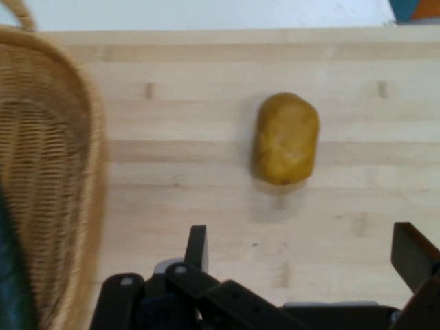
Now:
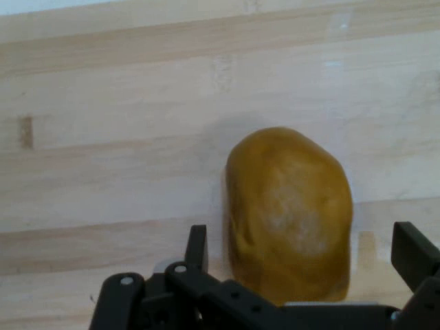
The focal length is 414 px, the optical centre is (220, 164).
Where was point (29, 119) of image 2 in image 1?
[152, 84]
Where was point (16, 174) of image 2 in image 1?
[140, 111]
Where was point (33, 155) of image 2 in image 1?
[151, 102]
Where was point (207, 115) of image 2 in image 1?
[249, 91]
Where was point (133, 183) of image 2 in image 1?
[204, 122]
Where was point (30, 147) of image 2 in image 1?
[150, 98]
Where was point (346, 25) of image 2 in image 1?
[331, 53]
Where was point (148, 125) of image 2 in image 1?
[216, 93]
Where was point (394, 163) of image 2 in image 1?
[349, 124]
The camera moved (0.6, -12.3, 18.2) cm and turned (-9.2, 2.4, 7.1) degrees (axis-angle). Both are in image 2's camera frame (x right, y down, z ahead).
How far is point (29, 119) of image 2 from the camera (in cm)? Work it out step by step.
Match in image 1: (152, 84)
Lens distortion: small
With the camera's turn undone = (152, 84) rotated by (9.2, -2.4, -7.1) degrees = (116, 22)
Disparity in y = 22 − 119 = -97 px
Pixels from centre = 22 − 164 = -142 px
Depth = (focal length × move down − pixels from centre × move ahead) / disparity = (414 × (-12.3) − (-142) × 18.2) / (-97) = (-5092.2 − (-2584.4)) / (-97) = -2507.8 / (-97) = 25.9 cm
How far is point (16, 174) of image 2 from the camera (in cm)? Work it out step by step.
Match in image 1: (140, 111)
Lens distortion: small
With the camera's turn undone = (140, 111) rotated by (9.2, -2.4, -7.1) degrees = (108, 53)
Disparity in y = 53 − 174 = -121 px
Pixels from centre = 53 − 164 = -111 px
Depth = (focal length × move down − pixels from centre × move ahead) / disparity = (414 × (-12.3) − (-111) × 18.2) / (-121) = (-5092.2 − (-2020.2)) / (-121) = -3072 / (-121) = 25.4 cm
